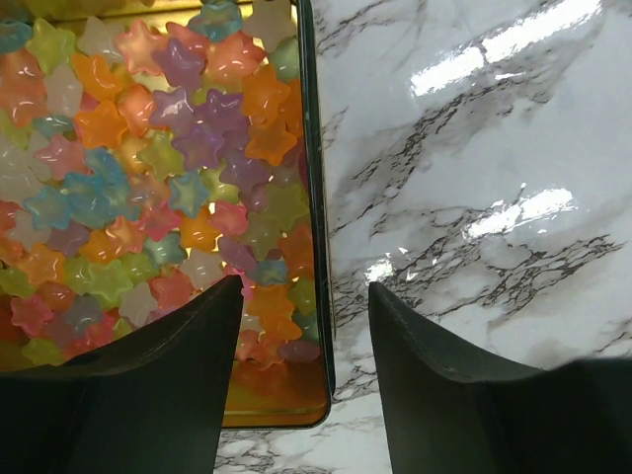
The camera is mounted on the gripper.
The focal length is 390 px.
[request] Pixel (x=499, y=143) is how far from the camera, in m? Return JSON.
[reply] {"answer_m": 0.173}
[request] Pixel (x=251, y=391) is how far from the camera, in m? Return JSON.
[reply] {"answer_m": 0.186}
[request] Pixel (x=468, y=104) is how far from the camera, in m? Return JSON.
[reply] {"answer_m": 0.168}
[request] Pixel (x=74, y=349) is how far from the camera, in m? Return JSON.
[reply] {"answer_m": 0.201}
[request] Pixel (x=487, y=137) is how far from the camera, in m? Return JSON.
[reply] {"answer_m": 0.173}
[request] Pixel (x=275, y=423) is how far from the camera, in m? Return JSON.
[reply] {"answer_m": 0.169}
